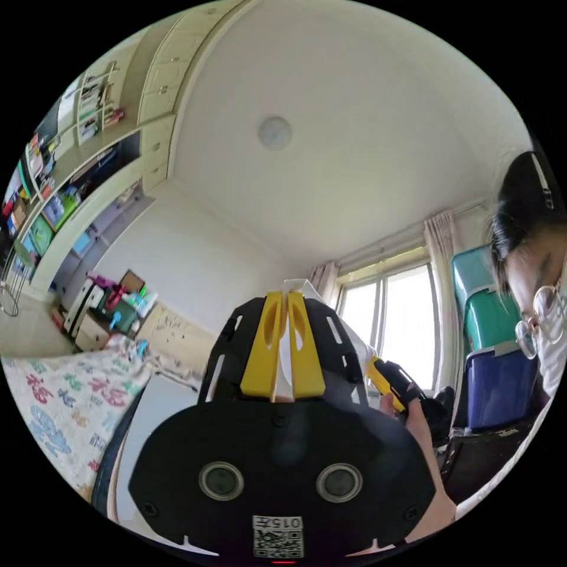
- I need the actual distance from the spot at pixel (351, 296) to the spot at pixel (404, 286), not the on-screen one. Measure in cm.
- 102.6 cm.
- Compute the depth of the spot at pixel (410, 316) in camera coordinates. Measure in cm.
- 178.3 cm.
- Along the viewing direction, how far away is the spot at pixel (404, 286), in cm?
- 210.2 cm.
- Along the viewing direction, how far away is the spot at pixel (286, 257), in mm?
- 3603 mm.
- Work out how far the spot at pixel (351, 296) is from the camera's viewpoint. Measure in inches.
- 115.9 in.
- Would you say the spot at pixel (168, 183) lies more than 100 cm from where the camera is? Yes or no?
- Yes.
